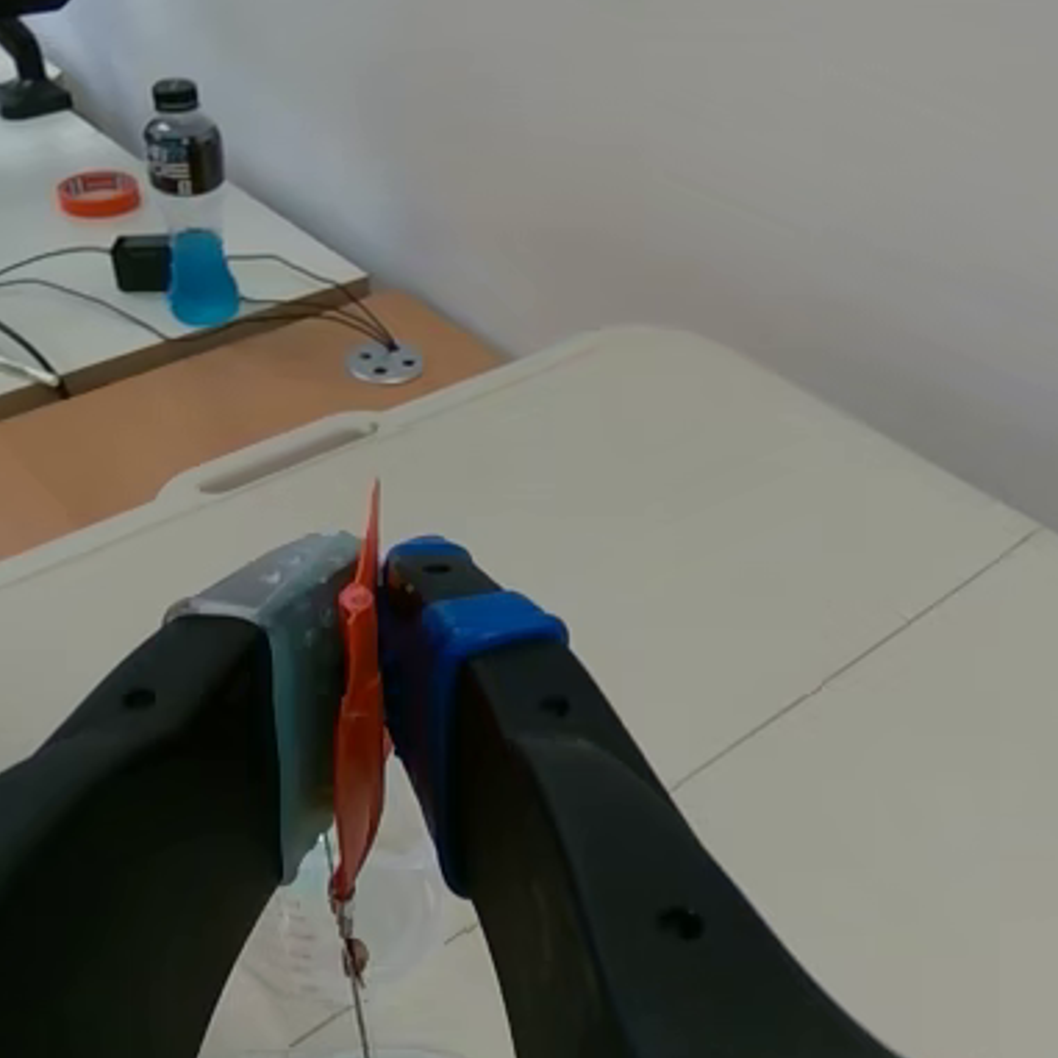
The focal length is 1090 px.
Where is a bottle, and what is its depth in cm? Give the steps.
Pixel: (184, 156)
Edges: (174, 78), (209, 322)
Apparent size = √((209 − 174)² + (322 − 78)²) = 246 px
Real size ≈ 23.1 cm
Distance from the camera = focal length × real size ÷ apparent size = 1090 × 23.1 ÷ 246 = 102.4 cm
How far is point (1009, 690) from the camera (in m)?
0.457
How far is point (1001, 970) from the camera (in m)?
0.362
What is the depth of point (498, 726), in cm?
9.0
